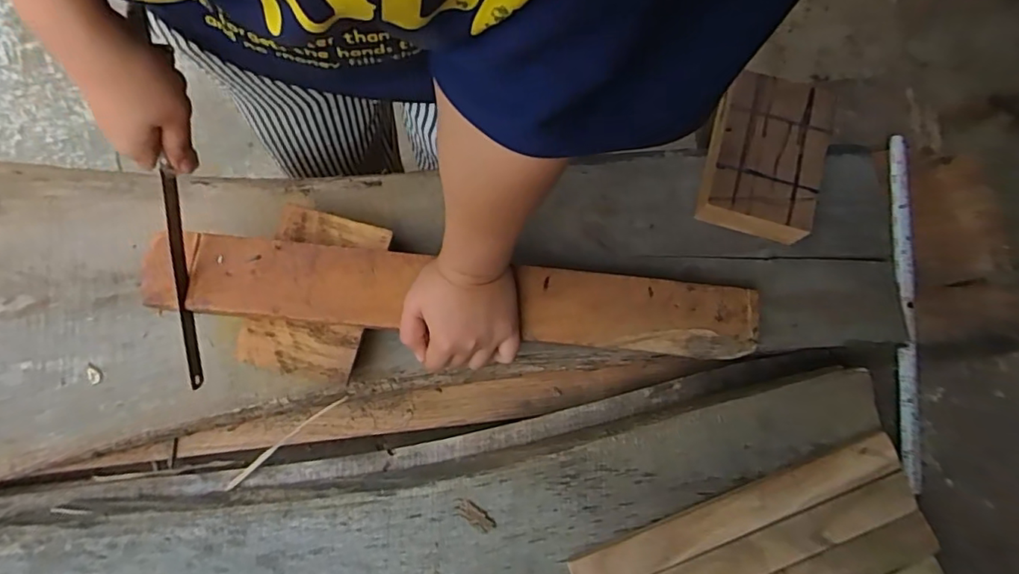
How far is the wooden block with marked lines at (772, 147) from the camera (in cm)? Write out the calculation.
Edges: (785, 79), (751, 235)
Physical size: about 16.6 cm
Apparent size = sqrt((785 - 751)^2 + (235 - 79)^2) = 160 px
Focal length: about 550 px
Distance from the camera = focal length * physical size / apparent size = 550 * 16.6 / 160 = 57.1 cm
